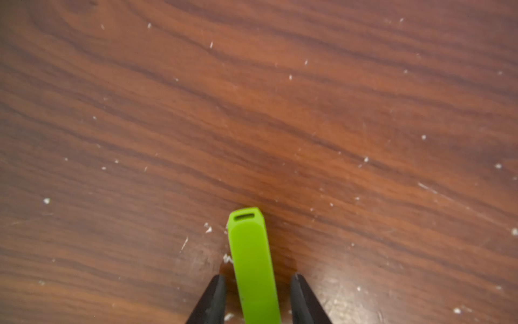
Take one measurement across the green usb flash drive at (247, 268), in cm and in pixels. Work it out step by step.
Real size ≈ 1.7 cm
Endpoints: (234, 271), (272, 264)
Apparent size = √((272 - 234)² + (271 - 264)²) = 39 px
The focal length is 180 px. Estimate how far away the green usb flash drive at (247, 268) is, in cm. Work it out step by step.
Depth = focal length × real size / apparent size = 180 × 1.7 / 39 = 7.8 cm
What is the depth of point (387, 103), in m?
0.088
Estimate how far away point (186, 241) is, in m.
0.090
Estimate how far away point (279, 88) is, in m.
0.088
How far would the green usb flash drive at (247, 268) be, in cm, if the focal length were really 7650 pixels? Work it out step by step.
Depth = focal length × real size / apparent size = 7650 × 1.7 / 39 = 333.5 cm
